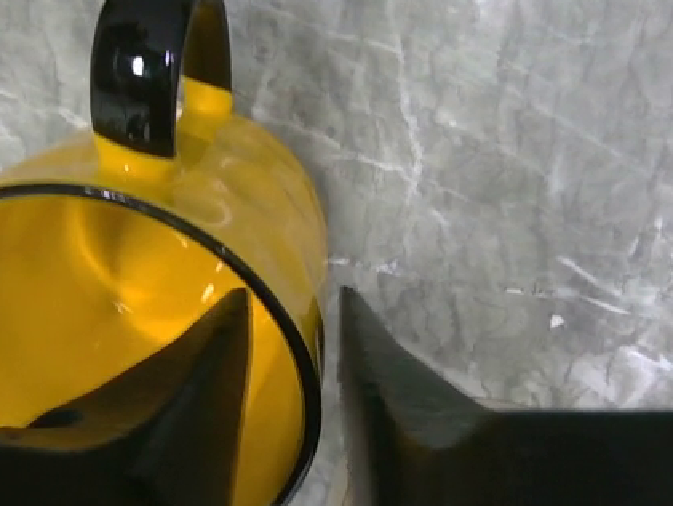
Q1. distance from camera to the yellow mug near column 31, row 309?
A1. About 6.3 inches from the camera.

Q2. What's the distance from my viewpoint to the surface at column 512, row 5?
A2. The surface at column 512, row 5 sits about 6.5 inches away.

Q3. Camera-wise, the surface at column 64, row 353 or the surface at column 210, row 213, which is closer?
A3. The surface at column 210, row 213 is closest.

